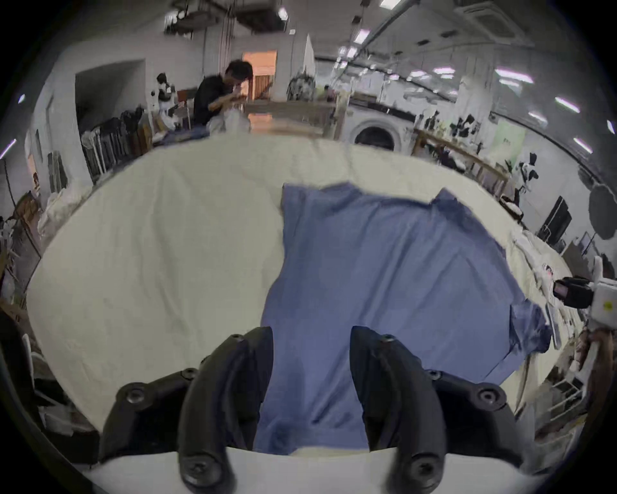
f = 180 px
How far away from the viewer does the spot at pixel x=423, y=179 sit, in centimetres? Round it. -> 60 cm
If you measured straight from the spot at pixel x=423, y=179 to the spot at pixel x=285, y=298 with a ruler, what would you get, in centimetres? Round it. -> 69 cm
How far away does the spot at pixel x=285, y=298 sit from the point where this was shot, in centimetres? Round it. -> 22 cm
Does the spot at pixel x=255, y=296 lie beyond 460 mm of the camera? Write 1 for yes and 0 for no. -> 0
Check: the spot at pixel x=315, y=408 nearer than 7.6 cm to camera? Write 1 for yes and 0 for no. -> 0
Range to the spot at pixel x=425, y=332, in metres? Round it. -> 0.21 m
